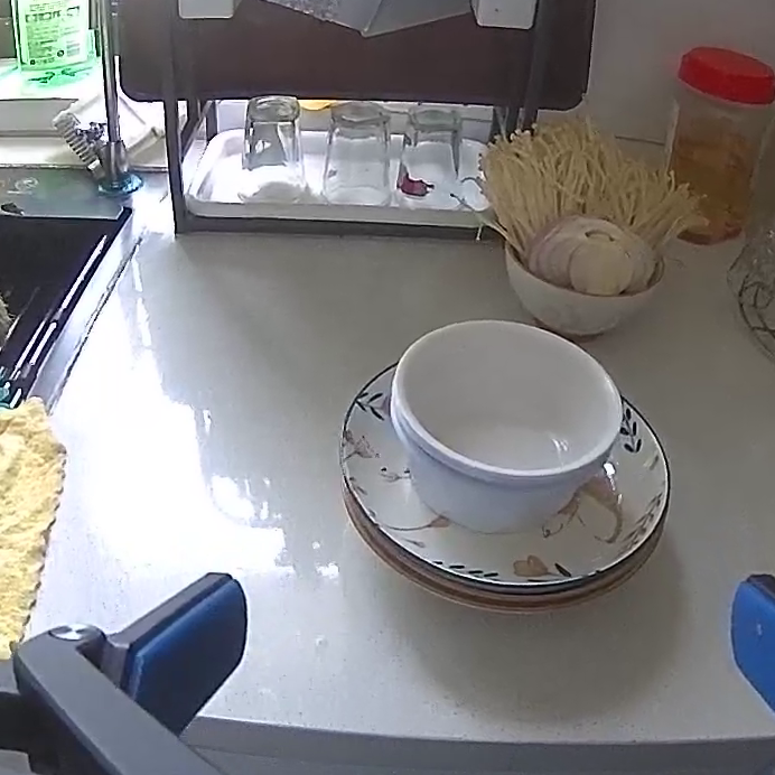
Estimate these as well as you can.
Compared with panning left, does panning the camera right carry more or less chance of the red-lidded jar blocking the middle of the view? More
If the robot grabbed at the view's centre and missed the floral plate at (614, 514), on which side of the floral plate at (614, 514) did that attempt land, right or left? Left
